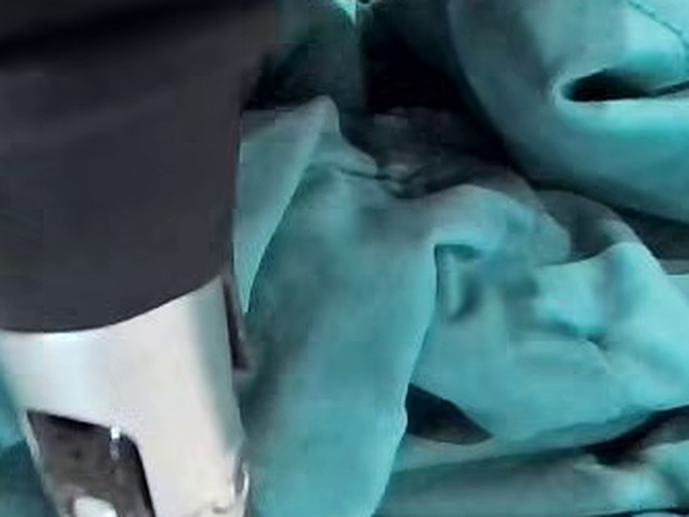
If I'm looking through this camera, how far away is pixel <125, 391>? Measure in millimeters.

61 millimeters

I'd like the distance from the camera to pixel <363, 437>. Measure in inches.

3.5 inches

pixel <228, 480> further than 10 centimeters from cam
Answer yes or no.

no

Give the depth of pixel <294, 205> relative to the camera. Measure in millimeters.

89 millimeters

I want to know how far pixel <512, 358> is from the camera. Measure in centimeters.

9.5 centimeters

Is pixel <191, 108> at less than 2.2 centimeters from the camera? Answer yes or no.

no

